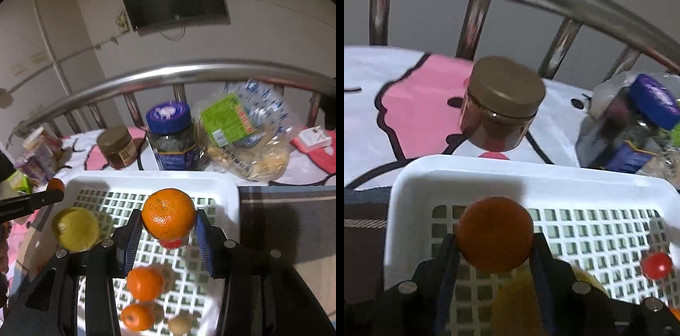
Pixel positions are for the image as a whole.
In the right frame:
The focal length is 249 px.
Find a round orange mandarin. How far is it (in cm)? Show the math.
Pixel: (495, 235)
Opposite edges: (455, 235), (533, 235)
Apparent size = 533 − 455 = 78 px
Physical size ≈ 3.6 cm
Depth = focal length × physical size ÷ apparent size = 249 × 3.6 ÷ 78 = 11.5 cm
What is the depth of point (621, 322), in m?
0.061
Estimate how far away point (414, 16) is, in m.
0.289
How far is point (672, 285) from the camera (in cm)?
20.4
